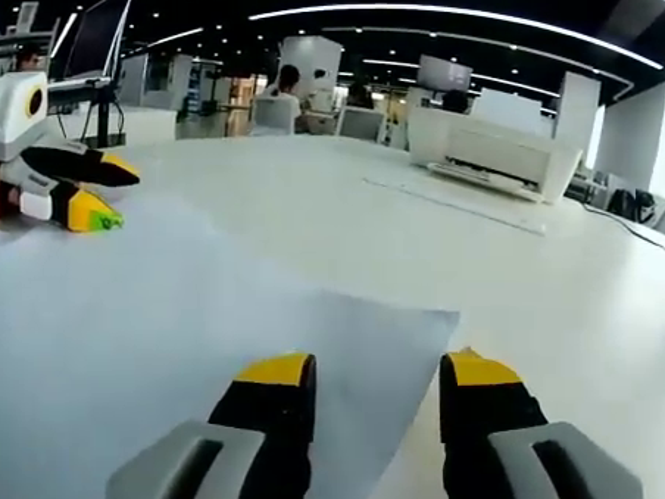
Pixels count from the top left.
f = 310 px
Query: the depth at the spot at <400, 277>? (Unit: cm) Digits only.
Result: 21.1
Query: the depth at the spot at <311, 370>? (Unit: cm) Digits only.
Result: 9.8
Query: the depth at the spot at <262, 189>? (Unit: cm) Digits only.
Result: 35.7
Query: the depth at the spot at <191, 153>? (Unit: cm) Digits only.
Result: 50.2
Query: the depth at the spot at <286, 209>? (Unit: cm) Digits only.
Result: 30.5
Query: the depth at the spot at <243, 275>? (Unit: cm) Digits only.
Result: 18.5
